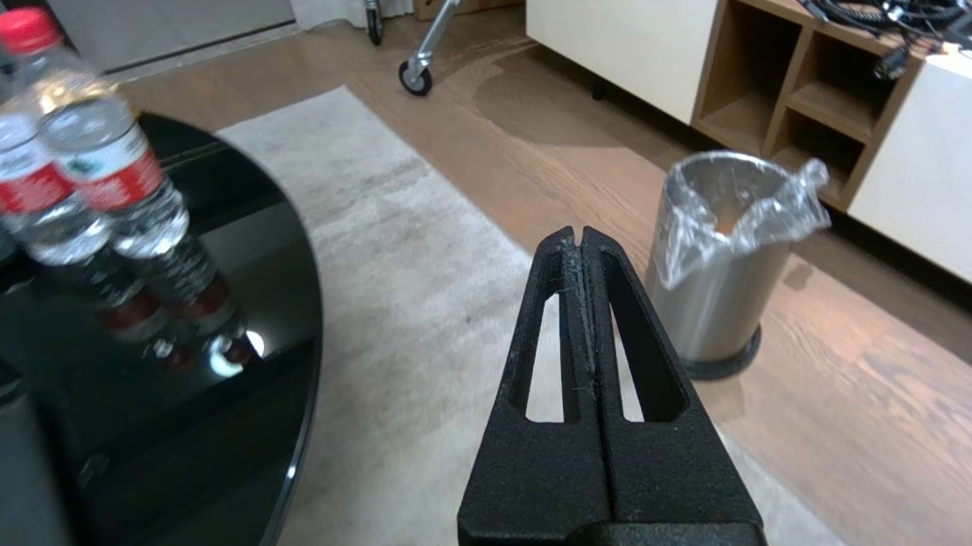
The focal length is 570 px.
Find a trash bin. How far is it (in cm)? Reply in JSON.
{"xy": [709, 300], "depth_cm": 83.5}
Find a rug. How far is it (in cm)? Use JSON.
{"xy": [421, 266], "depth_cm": 114.9}
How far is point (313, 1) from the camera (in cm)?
191.5
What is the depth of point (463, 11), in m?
2.04
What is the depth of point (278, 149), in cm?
144.5
